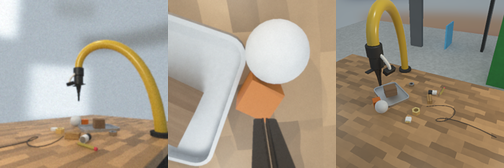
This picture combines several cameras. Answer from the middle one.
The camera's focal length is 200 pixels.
Of the spot at (214, 154) and the block at (258, 97), the one in front from the camera's view is the block at (258, 97).
From the lens, the tray at (180, 62) is about 24.6 cm away.
The depth of the ball at (277, 51) is 17.9 cm.
